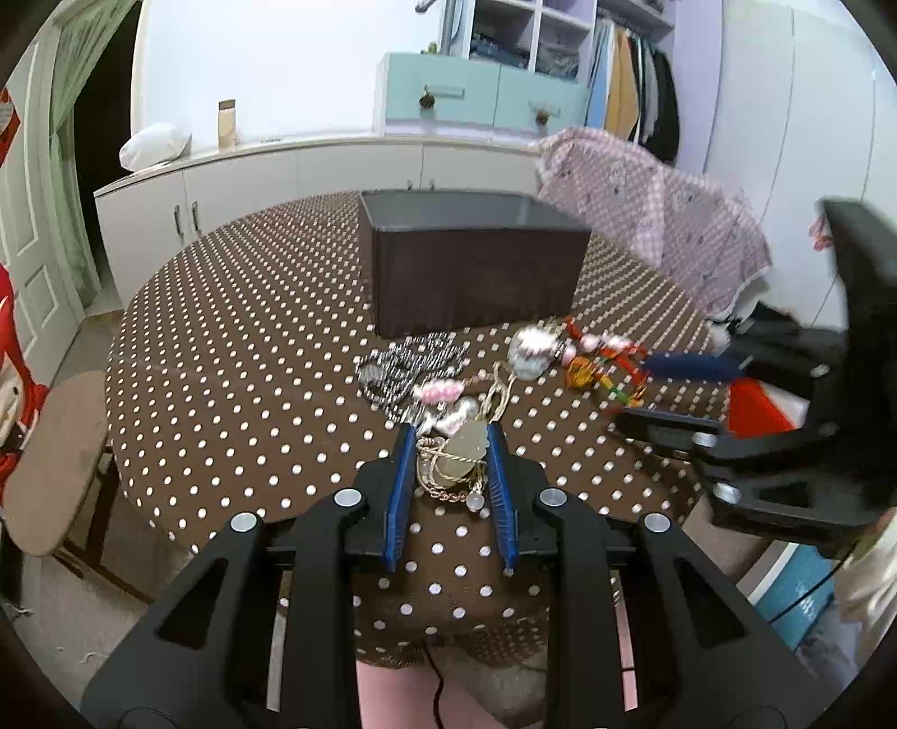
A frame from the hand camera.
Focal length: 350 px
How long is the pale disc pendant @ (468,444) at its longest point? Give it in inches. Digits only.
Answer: 1.1
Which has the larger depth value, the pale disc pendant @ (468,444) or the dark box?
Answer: dark box
